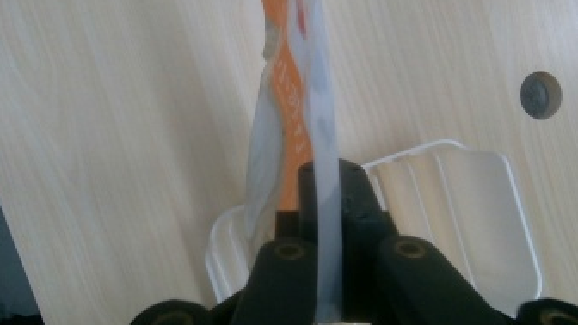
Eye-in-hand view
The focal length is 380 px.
> Camera-frame coordinates of the round grey table plug (x right, y down, z forward), in meters?
[0.253, -0.071, 0.380]
